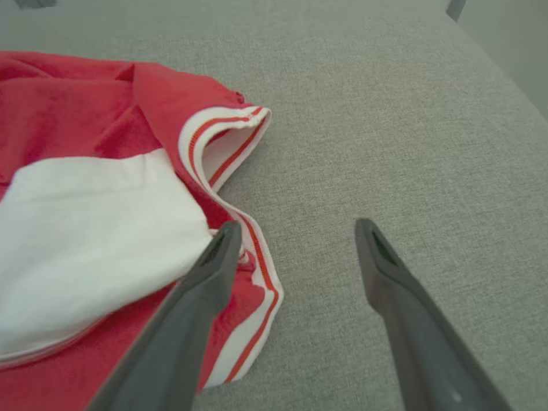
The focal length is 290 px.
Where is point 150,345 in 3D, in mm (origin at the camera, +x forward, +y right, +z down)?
(62, -27, 30)

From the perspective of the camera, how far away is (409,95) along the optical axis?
23.1cm

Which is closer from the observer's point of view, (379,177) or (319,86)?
(379,177)

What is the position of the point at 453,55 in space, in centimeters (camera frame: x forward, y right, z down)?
(26.5, 17.4, -14.5)

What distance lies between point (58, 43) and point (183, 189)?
231mm

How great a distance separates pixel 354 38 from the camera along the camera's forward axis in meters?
0.269

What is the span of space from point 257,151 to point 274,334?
0.115 m

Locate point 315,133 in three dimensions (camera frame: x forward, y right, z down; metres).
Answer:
(0.205, 0.030, -0.052)

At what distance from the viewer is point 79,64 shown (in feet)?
0.590

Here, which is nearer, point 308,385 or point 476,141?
point 308,385

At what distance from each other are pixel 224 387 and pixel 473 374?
0.114 meters

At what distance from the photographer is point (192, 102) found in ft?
0.464

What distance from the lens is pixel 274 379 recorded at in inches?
5.36

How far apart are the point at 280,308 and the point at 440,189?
0.132 metres

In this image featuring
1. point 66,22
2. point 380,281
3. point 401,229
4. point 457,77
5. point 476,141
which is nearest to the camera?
point 380,281

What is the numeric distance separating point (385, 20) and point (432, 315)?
32.5 centimetres

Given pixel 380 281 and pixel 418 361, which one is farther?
pixel 380 281

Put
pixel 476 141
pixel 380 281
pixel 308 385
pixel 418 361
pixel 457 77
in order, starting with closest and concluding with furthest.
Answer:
1. pixel 418 361
2. pixel 380 281
3. pixel 308 385
4. pixel 476 141
5. pixel 457 77

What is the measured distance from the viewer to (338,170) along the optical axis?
191 mm

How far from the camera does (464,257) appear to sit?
16.8 centimetres

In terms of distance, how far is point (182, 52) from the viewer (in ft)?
0.811

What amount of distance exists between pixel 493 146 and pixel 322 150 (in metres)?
0.134

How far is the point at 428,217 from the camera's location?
17.9 cm
